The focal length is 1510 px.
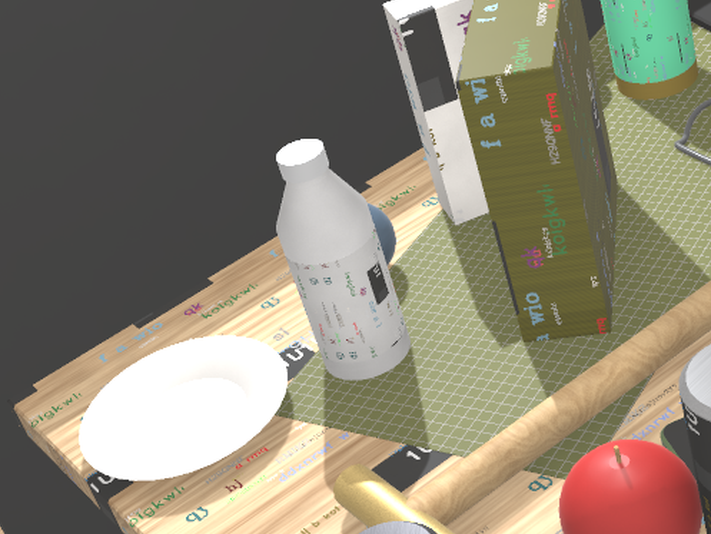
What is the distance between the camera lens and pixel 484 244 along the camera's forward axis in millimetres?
1080

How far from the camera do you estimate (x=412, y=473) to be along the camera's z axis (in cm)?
90.1

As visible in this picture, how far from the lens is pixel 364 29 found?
152.5cm

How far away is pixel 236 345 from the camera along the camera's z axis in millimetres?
1034

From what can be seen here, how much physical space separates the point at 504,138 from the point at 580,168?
57 millimetres

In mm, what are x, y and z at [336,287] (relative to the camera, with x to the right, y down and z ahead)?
(-12, 13, 947)

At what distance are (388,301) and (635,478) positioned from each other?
0.27 metres

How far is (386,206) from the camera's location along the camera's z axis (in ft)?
3.80

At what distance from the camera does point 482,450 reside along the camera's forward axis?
862 mm

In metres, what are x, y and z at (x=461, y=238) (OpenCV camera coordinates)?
(0.077, -0.021, 1.094)

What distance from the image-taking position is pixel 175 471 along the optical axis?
93.9 centimetres

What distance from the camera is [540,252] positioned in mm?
929
